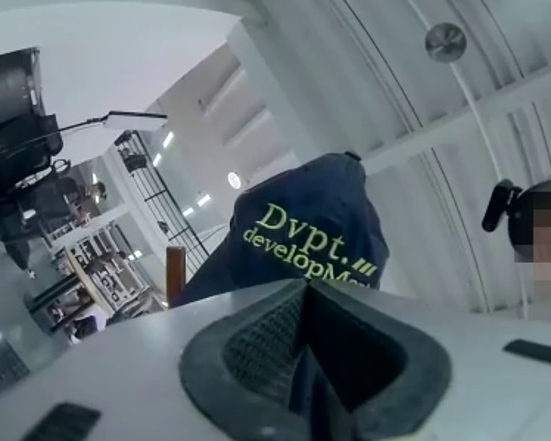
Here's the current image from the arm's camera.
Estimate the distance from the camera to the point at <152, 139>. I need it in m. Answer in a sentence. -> It's about 6.19 m away.
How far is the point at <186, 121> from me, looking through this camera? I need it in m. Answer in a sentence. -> The camera is 6.85 m from the point at <186, 121>.
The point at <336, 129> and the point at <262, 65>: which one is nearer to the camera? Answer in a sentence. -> Pretty sure it's the point at <262, 65>.
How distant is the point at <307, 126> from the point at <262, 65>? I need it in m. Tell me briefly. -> ~0.58 m
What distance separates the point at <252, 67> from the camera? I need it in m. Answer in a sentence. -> It's roughly 1.45 m from the lens.
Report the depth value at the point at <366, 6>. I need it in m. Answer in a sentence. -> That's 0.96 m.
